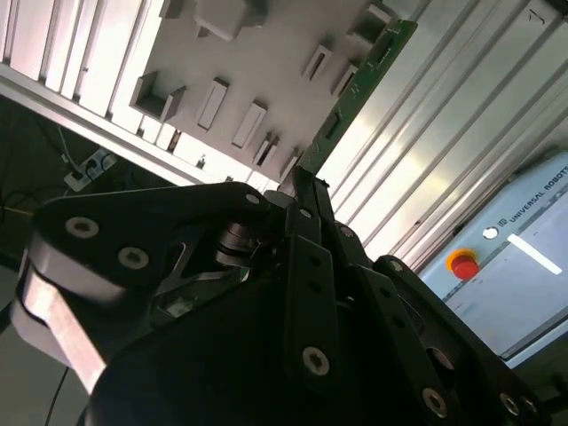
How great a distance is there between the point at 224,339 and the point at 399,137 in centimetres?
37.9

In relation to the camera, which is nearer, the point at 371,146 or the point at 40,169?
the point at 371,146

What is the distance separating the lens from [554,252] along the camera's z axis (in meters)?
0.426

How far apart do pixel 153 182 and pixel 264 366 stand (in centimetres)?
140.8

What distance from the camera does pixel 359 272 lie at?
0.104 m

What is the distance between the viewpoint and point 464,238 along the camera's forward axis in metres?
0.425

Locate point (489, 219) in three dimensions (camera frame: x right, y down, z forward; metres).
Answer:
(0.242, 0.011, 0.408)

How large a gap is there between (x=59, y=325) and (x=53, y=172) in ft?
5.223

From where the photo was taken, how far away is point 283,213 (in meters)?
0.128

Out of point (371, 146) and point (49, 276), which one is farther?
point (371, 146)

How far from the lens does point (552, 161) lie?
0.372 meters

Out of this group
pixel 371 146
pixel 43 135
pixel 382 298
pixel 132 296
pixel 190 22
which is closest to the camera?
pixel 132 296

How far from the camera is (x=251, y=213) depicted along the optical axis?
112mm

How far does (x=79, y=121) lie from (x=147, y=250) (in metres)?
0.421

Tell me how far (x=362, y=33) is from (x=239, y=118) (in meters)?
0.154

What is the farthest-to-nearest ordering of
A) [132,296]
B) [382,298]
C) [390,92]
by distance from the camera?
[390,92], [382,298], [132,296]

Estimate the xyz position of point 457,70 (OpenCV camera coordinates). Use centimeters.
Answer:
(18.2, -14.6, 36.4)

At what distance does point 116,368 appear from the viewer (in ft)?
0.182

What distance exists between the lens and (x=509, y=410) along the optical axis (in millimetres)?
80

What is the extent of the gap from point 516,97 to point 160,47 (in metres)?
0.382

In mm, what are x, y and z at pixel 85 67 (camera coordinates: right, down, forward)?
(-220, -159, 389)

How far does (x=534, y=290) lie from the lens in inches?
18.00

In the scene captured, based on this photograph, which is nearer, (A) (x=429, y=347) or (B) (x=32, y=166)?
(A) (x=429, y=347)
